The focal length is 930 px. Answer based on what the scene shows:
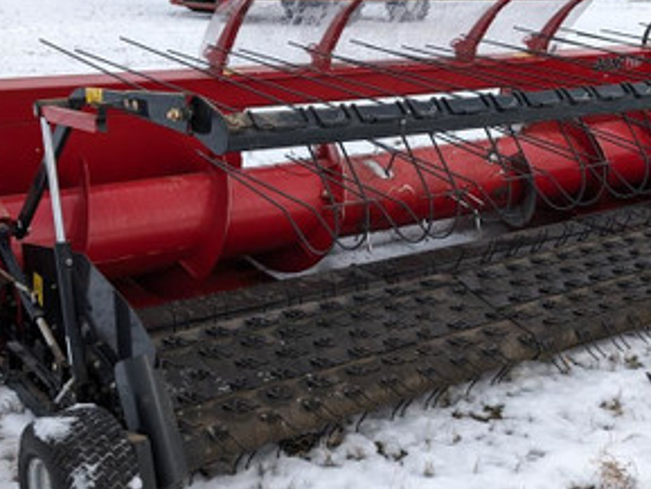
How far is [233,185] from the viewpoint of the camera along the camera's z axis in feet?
11.6

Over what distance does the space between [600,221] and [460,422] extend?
1.59 m

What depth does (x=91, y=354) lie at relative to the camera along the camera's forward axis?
2.56 m

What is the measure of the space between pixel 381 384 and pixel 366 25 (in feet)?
6.44

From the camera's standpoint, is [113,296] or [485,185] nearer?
[113,296]

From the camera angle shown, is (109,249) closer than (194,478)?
No

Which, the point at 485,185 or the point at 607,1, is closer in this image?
the point at 485,185

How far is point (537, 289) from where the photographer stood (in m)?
3.39

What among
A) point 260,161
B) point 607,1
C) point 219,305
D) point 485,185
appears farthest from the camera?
point 607,1

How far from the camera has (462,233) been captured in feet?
15.0

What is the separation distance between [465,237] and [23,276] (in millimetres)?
2391

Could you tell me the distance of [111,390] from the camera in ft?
8.30

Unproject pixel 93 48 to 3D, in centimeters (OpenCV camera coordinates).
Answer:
(-272, -232, 1153)

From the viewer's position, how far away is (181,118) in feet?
7.09

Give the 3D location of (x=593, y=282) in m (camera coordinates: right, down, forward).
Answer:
(1.02, 0.15, 3.47)

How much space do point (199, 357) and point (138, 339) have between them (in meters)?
0.43

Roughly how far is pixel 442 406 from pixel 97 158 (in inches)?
61.9

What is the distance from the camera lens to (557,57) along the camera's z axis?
4463mm

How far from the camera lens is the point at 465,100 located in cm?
258

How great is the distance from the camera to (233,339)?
114 inches

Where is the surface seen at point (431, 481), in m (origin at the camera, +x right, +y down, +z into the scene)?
(0.31, 0.69, 2.68)

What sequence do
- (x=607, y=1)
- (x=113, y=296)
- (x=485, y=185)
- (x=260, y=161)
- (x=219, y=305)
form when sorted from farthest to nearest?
(x=607, y=1) → (x=260, y=161) → (x=485, y=185) → (x=219, y=305) → (x=113, y=296)

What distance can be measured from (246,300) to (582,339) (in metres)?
1.17
